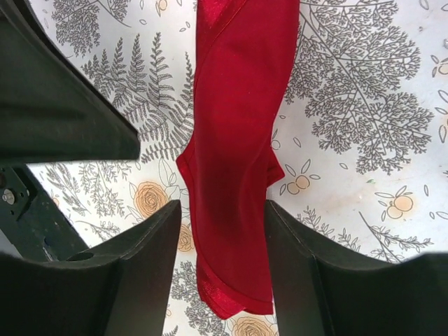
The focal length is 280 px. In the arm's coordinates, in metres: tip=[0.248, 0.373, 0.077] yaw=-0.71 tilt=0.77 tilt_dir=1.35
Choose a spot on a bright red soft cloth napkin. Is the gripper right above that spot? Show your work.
Bright red soft cloth napkin: at (227, 164)
Spot straight below the gripper: (246, 188)
Gap right in the picture: about -0.012 m
Gap up in the picture: about 0.016 m
Picture right, in the arm's axes = (cos(yaw), sin(yaw)) = (cos(-0.71), sin(-0.71)) = (0.758, -0.652)
Picture up, in the arm's axes = (-sin(yaw), cos(yaw)) = (0.652, 0.758)
Move = gap right * picture right + gap up * picture up = -0.012 * (0.758, -0.652) + 0.016 * (0.652, 0.758) = (0.001, 0.020) m
Target = tip + move = (0.248, 0.373) + (0.001, 0.020) = (0.249, 0.393) m
Distance to move = sqrt(0.001^2 + 0.020^2) = 0.02002 m
Lined up (within 0.02 m)? 0.02002 >= 0.02, so no
